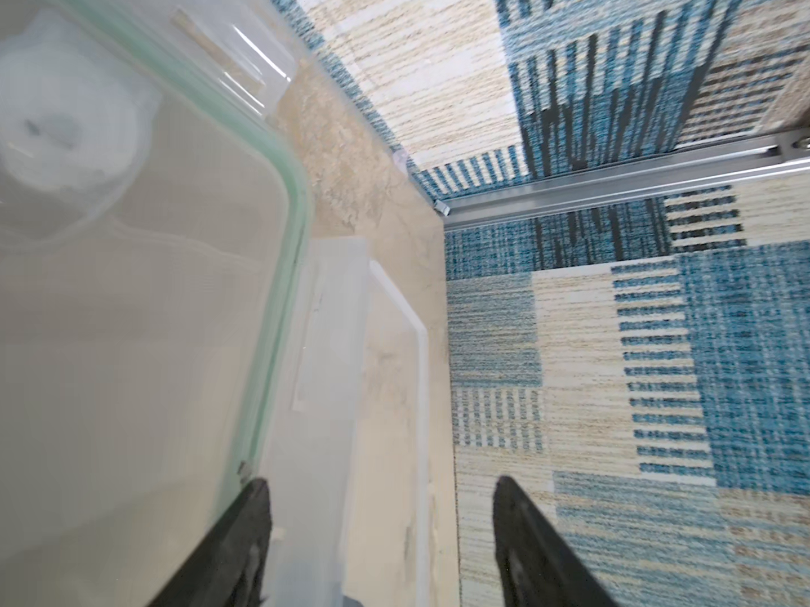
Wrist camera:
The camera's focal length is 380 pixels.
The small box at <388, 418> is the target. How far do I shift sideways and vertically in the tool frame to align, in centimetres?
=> The gripper should go 0.3 cm to the right and 12.3 cm down.
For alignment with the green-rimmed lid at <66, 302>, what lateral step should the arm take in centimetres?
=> That's 8.3 cm to the left.
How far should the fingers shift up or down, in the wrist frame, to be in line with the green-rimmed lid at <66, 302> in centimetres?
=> Move 3.8 cm up.
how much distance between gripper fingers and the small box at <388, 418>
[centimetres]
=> I estimate 18.8 cm.
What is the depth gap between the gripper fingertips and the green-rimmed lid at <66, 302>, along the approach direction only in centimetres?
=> It's 2.3 cm.
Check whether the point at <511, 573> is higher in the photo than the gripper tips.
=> No.
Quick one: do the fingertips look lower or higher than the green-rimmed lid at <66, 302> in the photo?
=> The fingertips are lower in the photo.
